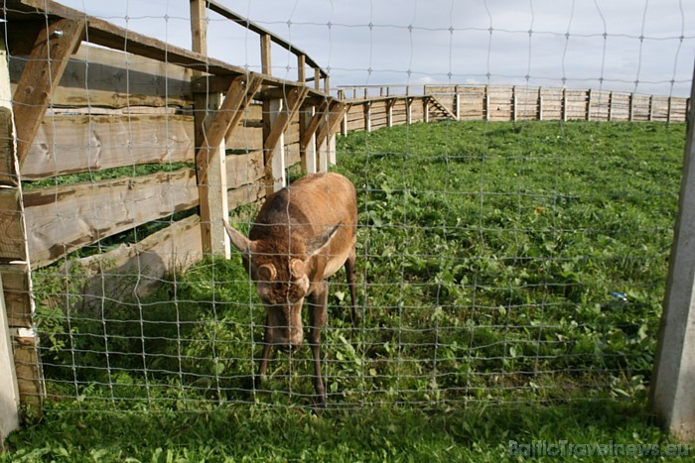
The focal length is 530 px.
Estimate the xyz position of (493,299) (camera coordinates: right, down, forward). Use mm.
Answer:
(1431, 670, 5141)

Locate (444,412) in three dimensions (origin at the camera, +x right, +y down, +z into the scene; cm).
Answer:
(65, 122, 354)

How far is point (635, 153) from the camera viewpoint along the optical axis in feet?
46.6

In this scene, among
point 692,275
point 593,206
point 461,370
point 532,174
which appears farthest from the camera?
point 532,174

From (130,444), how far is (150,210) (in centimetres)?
252

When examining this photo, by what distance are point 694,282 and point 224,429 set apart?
302cm

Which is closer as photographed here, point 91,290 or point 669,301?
point 669,301

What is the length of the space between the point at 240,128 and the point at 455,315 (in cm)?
439

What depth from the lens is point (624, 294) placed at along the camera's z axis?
16.2 ft

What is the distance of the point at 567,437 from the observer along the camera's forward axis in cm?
323

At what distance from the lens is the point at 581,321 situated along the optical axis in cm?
463

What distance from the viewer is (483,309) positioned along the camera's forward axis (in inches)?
196

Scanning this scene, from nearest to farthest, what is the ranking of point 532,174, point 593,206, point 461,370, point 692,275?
point 692,275
point 461,370
point 593,206
point 532,174

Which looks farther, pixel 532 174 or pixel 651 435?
pixel 532 174

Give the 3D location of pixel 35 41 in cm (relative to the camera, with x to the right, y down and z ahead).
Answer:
(-189, -116, 319)

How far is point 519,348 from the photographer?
4.23 metres

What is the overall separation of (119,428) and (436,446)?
2027 mm

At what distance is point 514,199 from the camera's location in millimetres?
8656

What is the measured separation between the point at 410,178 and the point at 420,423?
762cm

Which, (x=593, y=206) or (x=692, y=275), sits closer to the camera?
(x=692, y=275)

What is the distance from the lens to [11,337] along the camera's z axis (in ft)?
11.0

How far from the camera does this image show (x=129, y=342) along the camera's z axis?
422 cm

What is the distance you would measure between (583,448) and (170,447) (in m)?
2.51
